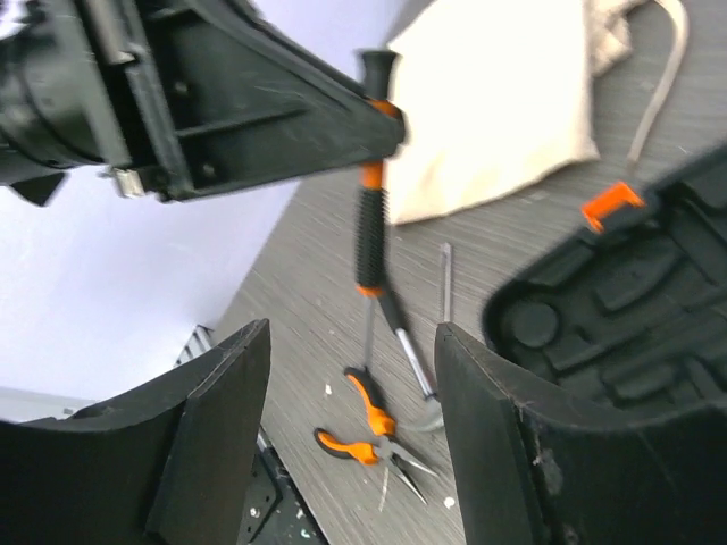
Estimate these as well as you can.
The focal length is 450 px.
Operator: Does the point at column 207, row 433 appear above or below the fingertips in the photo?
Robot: below
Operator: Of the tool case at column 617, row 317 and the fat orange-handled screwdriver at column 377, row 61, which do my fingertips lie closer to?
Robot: the fat orange-handled screwdriver
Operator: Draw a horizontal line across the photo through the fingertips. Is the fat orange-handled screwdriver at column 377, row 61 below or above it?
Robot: above
